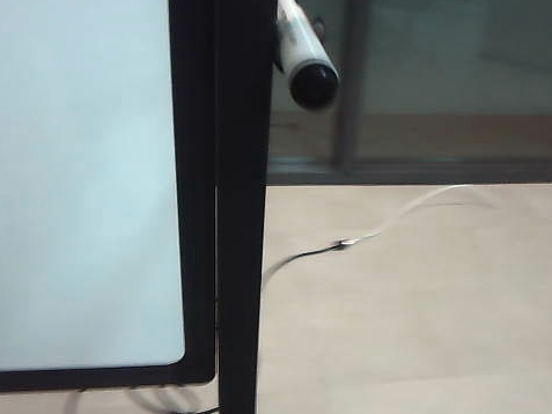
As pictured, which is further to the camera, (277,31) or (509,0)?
(509,0)

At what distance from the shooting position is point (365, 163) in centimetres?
184.0

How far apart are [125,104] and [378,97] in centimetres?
158.5

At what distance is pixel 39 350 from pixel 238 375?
99mm

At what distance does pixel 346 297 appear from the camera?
4.648ft

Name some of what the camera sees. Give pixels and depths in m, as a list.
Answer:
- whiteboard [53, 157]: 0.217 m
- marker pen [302, 50]: 0.165 m

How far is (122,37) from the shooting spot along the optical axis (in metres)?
0.196

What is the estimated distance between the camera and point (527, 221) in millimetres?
1816

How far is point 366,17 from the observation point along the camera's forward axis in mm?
1570

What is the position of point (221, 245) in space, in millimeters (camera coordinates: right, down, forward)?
(-24, 17, 231)

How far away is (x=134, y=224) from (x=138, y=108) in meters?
0.054

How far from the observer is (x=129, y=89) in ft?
0.674

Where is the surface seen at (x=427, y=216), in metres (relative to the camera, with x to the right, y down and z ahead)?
(0.534, 0.034, 1.821)

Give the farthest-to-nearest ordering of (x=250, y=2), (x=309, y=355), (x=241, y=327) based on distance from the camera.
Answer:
1. (x=309, y=355)
2. (x=241, y=327)
3. (x=250, y=2)

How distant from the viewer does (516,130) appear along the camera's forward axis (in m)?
1.823

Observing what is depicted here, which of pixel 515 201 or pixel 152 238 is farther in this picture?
pixel 515 201

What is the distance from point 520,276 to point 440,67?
70.5cm

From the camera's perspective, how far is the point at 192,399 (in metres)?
1.106
